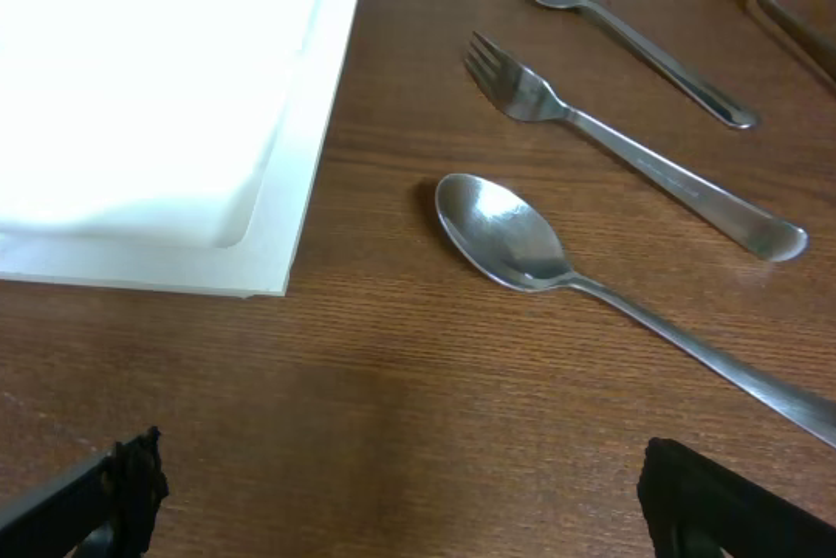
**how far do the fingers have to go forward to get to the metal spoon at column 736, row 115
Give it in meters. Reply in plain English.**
Looks like 0.206 m.

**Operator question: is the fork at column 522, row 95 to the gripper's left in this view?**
No

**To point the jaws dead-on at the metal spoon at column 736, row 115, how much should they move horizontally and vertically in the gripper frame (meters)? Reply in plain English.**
Go 0.179 m right and 0.039 m up.

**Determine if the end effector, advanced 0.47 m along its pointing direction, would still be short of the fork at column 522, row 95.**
No

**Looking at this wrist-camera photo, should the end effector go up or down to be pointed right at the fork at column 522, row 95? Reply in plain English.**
Head up to aim at the fork at column 522, row 95.

